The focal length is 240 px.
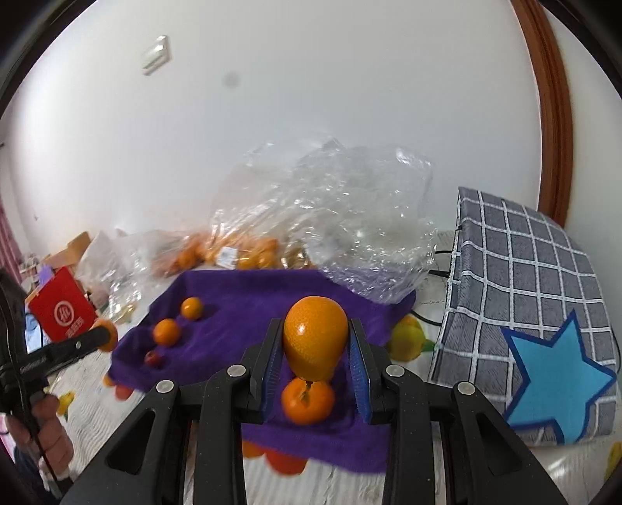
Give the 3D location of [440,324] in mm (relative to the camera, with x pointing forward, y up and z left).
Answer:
(239, -67, -141)

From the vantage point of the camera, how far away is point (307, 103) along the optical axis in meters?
0.352

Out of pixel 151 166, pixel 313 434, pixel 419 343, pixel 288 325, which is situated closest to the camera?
pixel 288 325

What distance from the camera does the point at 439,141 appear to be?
1.121 feet

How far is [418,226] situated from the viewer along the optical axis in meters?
0.249

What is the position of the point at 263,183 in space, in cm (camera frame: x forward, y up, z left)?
(40.3, 14.5, 9.2)

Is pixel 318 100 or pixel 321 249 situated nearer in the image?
pixel 321 249

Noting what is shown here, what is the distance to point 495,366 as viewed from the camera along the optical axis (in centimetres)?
15.7

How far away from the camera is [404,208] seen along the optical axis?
0.244m

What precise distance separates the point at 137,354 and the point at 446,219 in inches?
22.57

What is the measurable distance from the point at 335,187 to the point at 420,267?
0.157m

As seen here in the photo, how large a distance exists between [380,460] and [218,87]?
0.587 metres

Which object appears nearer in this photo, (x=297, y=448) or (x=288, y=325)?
(x=288, y=325)

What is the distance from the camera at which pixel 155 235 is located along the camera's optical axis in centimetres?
42.0

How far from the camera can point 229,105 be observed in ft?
1.212

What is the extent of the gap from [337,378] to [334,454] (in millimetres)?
81

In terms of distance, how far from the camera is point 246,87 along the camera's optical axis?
34.5 centimetres

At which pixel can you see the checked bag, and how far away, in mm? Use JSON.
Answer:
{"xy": [520, 272], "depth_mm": 206}
